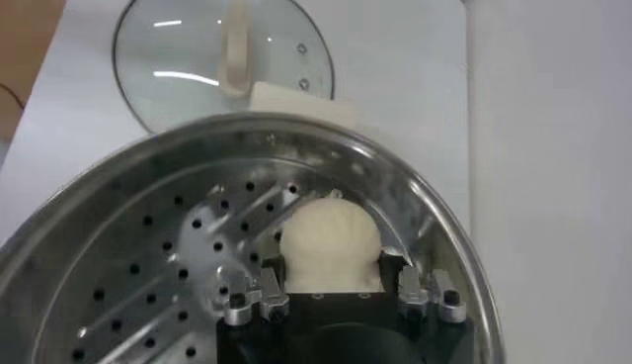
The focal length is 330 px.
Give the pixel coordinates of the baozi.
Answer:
(329, 237)

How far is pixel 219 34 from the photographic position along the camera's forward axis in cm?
44.6

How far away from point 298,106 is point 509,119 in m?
0.39

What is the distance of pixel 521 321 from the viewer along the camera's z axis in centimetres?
40.7

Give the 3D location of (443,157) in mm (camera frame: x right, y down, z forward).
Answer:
(198, -48, 514)

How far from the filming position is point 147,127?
15.44 inches

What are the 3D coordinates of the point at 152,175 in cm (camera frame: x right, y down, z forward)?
(-11.1, -0.8, 21.6)

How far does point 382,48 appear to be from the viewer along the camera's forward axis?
526 mm

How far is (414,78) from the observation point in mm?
531

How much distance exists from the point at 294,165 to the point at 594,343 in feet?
1.23

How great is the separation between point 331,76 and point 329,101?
249mm

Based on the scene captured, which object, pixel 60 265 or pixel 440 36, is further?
pixel 440 36

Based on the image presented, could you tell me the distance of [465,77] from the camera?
0.57m

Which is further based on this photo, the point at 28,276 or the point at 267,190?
the point at 267,190

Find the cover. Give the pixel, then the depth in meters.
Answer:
(188,69), 0.421 meters

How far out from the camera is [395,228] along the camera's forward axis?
0.884 ft

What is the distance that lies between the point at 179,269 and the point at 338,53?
1.294 ft

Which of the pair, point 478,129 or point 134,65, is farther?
point 478,129

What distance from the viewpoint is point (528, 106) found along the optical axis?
0.46m
